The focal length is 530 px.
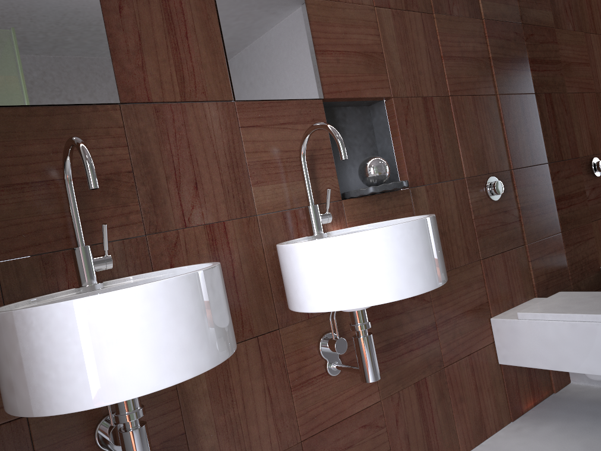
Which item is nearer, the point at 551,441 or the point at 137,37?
the point at 137,37

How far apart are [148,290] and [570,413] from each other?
183 cm

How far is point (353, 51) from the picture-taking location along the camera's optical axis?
68.1 inches

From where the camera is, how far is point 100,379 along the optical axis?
0.79 meters

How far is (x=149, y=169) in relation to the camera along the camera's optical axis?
128cm

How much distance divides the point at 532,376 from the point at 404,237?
131 cm

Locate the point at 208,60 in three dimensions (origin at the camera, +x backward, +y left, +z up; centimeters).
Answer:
(-140, 25, 44)

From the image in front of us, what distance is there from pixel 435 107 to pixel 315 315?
0.93 m

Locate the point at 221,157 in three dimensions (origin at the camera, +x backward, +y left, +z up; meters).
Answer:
(-1.40, 0.21, 0.18)

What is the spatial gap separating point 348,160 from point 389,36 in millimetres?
460

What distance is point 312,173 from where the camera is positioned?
1.57 metres

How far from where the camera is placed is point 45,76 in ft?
3.79

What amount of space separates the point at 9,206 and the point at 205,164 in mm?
464

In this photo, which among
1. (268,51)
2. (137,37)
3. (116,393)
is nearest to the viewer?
(116,393)

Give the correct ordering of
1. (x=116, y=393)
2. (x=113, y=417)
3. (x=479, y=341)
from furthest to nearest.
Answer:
1. (x=479, y=341)
2. (x=113, y=417)
3. (x=116, y=393)

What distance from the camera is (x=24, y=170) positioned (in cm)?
111

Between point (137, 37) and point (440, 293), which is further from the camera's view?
point (440, 293)

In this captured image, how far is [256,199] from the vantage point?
1.45 meters

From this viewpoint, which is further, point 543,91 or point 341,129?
point 543,91

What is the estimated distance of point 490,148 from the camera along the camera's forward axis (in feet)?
6.96

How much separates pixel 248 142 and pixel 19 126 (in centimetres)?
56

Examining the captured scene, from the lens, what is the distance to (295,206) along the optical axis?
4.99 feet

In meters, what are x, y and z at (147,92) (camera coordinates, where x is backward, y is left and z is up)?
(-1.29, 0.38, 0.33)
